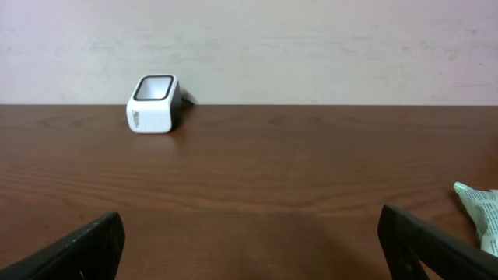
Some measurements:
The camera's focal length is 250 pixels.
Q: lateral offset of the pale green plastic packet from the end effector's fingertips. right 0.269 metres
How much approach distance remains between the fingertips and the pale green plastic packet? ~0.164 metres
